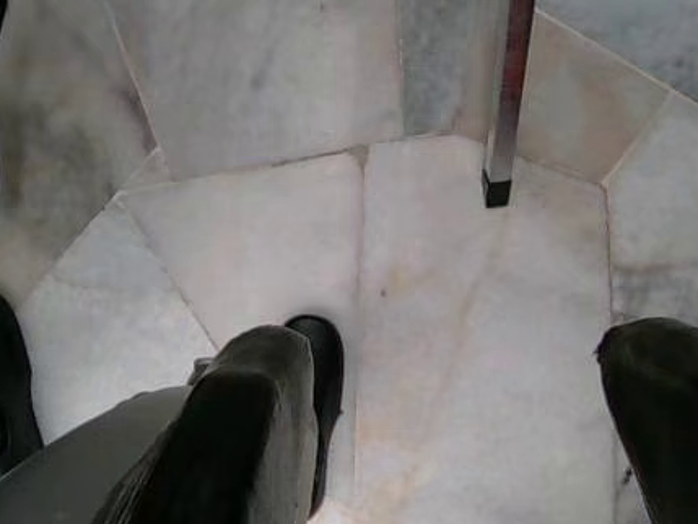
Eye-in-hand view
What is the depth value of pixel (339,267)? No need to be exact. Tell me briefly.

Close to 645 millimeters.

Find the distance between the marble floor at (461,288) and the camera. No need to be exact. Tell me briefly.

Depth: 642 millimeters.

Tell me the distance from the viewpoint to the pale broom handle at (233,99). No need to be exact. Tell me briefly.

I can't tell, because I don't see any pale broom handle.

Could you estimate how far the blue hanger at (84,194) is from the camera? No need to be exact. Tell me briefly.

This photo doesn't show any blue hanger.

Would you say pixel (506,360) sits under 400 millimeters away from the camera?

no

